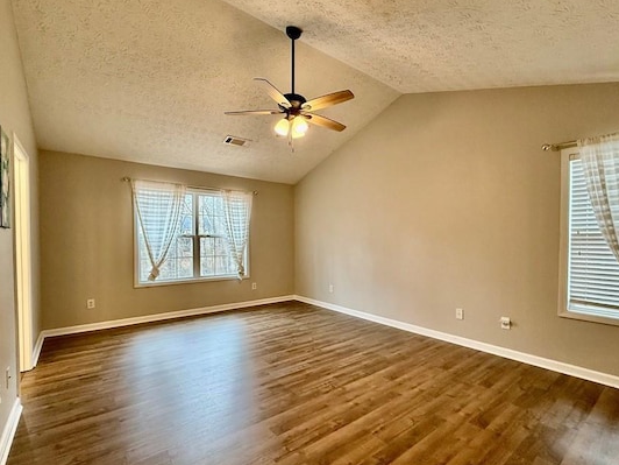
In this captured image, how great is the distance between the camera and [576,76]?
110 inches

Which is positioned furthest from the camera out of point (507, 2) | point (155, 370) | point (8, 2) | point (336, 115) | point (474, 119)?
point (336, 115)

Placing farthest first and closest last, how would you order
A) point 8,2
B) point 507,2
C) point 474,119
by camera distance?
point 474,119 > point 8,2 > point 507,2

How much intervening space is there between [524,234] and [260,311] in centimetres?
409

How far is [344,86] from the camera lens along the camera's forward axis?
4022 mm

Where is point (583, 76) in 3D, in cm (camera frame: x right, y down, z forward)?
(240, -136, 277)

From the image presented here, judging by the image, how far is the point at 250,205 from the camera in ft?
19.6

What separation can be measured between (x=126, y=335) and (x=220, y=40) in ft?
12.4

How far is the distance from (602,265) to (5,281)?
4830 millimetres

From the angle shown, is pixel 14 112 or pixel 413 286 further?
pixel 413 286

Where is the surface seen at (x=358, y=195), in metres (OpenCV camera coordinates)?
(0.81, -0.59, 5.15)

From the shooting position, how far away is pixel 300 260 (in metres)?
6.44

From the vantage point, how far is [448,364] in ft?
10.5

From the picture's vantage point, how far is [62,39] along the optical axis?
2781 mm

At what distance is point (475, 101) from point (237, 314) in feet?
15.1

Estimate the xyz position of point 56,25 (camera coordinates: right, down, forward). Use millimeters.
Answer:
(-2022, -1651, 2652)

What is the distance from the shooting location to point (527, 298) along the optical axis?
3276mm

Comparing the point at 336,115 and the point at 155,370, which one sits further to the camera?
the point at 336,115

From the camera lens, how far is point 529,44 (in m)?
2.35

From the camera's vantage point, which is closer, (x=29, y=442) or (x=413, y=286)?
(x=29, y=442)

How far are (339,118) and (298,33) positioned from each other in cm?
175

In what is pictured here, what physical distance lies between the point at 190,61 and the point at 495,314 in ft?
13.8

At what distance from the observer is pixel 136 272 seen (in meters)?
4.85
